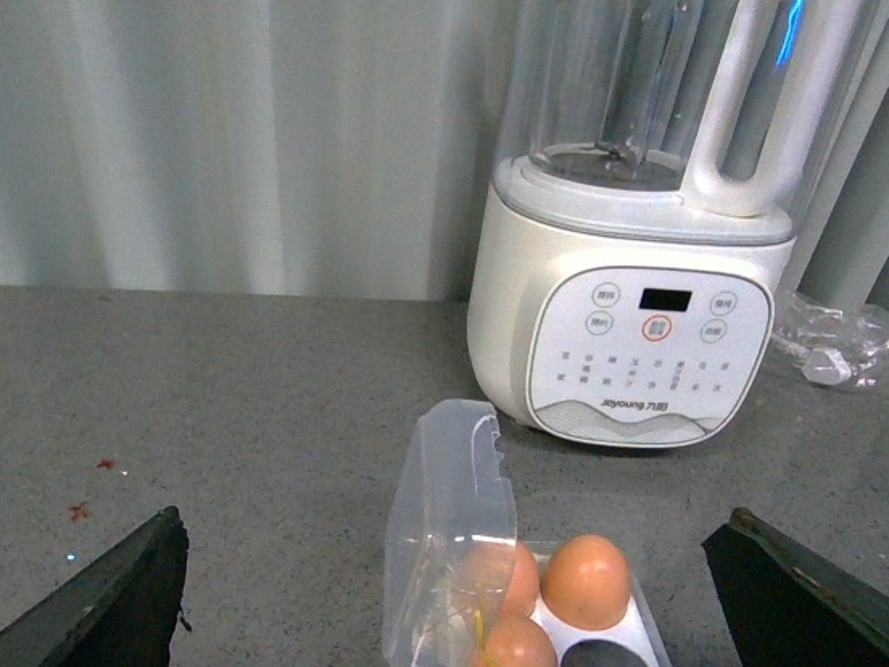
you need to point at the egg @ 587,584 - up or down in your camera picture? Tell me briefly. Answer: Go down to aim at the egg @ 587,584.
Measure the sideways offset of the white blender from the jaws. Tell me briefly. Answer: Approximately 0.166 metres to the right.
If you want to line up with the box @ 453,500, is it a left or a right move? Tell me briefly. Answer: Should be right.
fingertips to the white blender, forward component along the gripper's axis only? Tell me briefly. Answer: Around 0.360 metres forward.
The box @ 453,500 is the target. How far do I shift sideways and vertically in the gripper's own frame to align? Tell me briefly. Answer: Shift 0.014 metres to the right and 0.077 metres down.
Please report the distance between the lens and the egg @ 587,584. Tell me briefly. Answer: Its depth is about 0.311 metres.
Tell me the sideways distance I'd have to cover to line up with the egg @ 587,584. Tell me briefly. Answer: Maybe 0.087 metres to the right.
